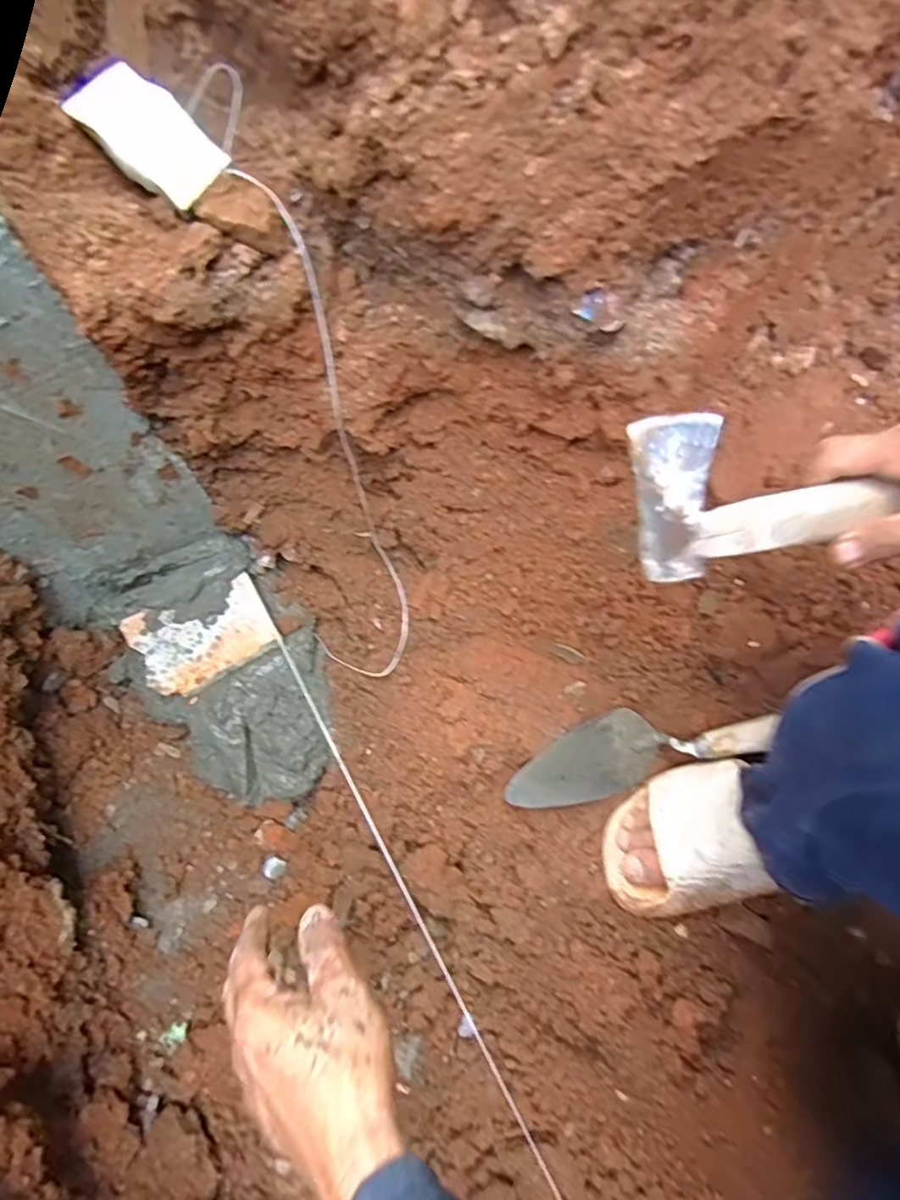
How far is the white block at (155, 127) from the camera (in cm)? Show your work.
Edge pixels: (89, 78), (203, 194)
Real size: about 11.8 cm
Apparent size = sqrt((203 - 89)^2 + (194 - 78)^2) = 163 px
Focal length: about 640 px
Distance from the camera = focal length * real size / apparent size = 640 * 11.8 / 163 = 46.3 cm
